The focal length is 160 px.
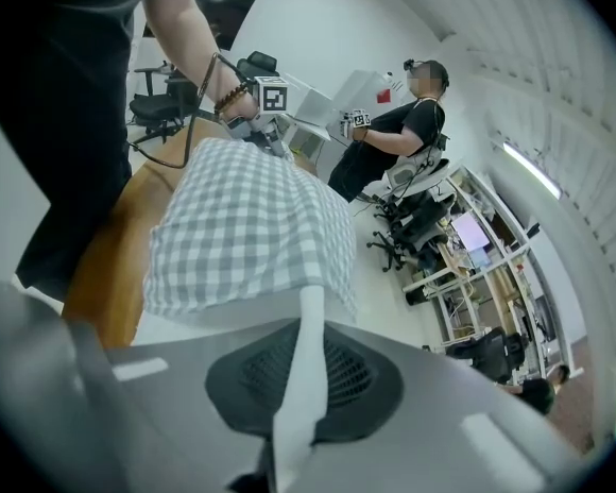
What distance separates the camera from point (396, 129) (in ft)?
2.312

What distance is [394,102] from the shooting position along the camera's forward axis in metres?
1.249

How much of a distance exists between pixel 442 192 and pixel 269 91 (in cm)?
182.1

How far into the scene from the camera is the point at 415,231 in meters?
1.643

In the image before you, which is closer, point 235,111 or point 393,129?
point 235,111

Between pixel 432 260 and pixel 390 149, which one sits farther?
pixel 432 260

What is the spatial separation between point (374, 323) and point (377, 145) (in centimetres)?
157.3

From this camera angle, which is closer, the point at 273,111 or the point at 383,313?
the point at 273,111

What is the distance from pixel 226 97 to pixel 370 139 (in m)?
0.745

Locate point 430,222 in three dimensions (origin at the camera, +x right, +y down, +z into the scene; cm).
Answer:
(134.0, -24.7, 147.2)

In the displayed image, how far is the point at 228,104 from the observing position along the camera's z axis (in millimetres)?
232

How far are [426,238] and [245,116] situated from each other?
6.705ft

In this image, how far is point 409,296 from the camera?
1.968 metres

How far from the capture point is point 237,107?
0.242 metres

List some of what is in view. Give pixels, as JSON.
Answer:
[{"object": "pillowcase", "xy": [247, 231]}]

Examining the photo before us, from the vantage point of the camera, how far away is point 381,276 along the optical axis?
1.939m

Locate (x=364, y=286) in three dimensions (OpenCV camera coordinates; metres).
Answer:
(0.626, 0.447, 1.698)

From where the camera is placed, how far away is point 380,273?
6.432 feet
